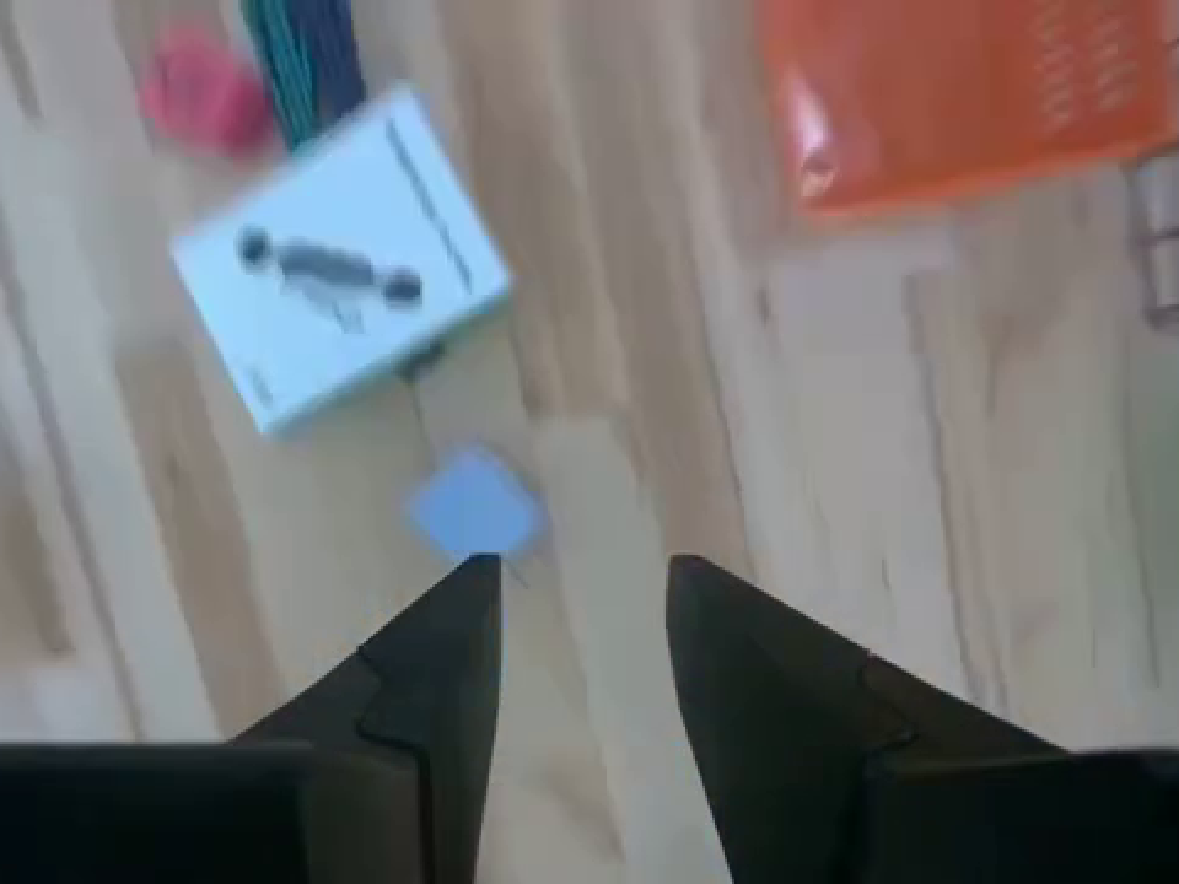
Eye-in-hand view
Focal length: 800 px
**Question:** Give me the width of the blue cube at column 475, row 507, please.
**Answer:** 0.046 m.

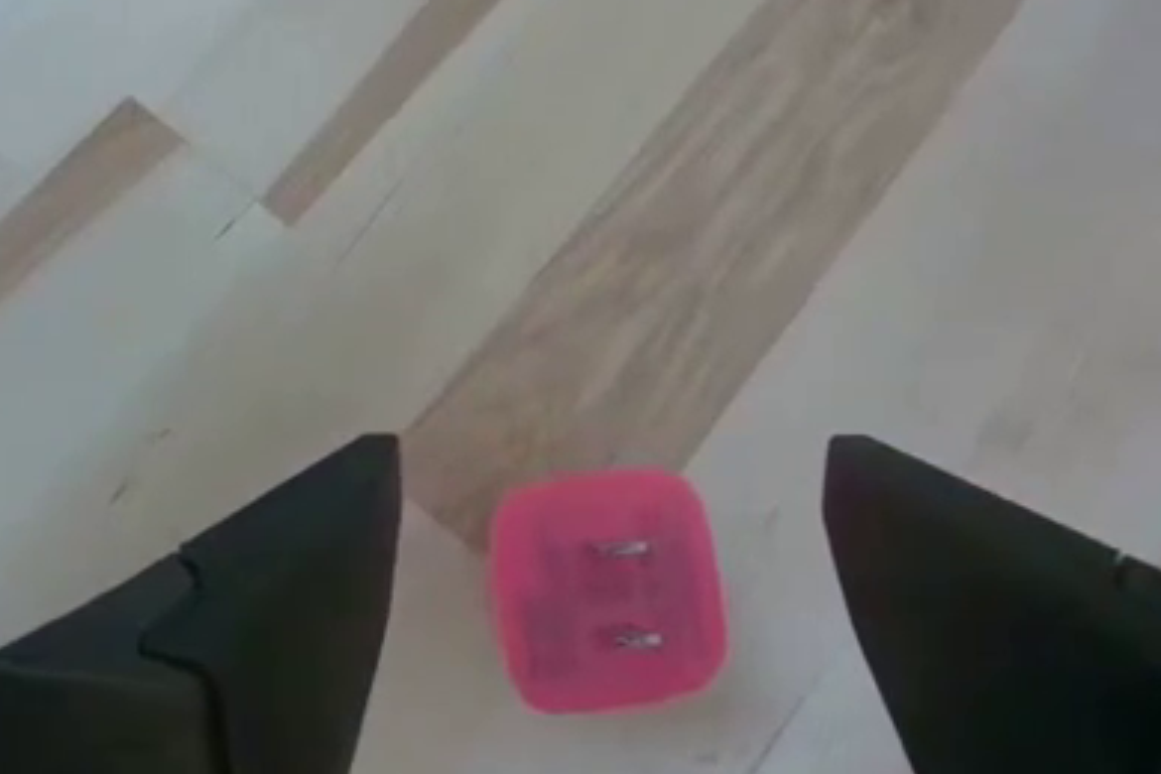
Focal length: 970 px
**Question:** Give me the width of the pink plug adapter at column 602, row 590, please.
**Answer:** 0.034 m.

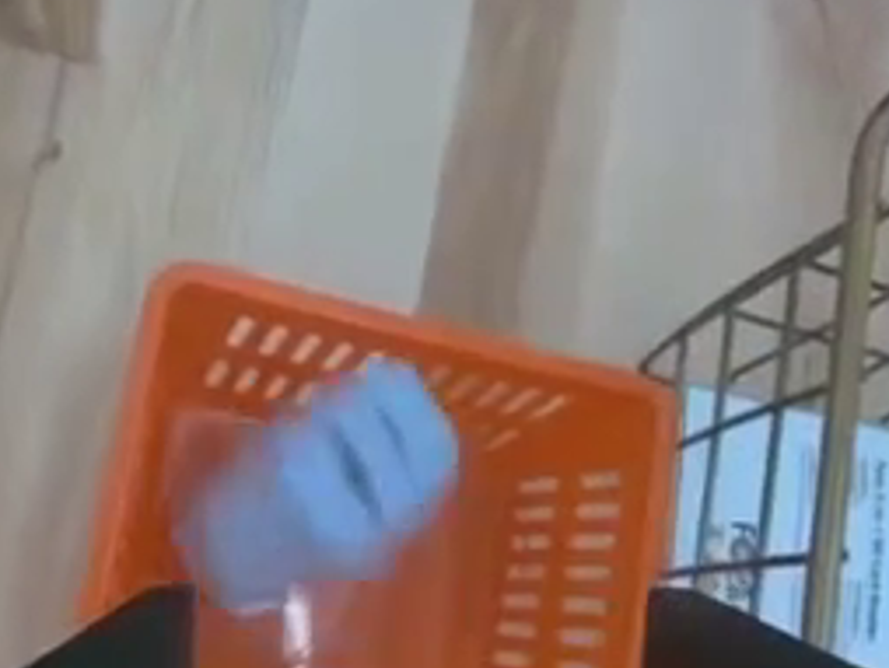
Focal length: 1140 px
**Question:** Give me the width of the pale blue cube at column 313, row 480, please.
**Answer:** 0.038 m.

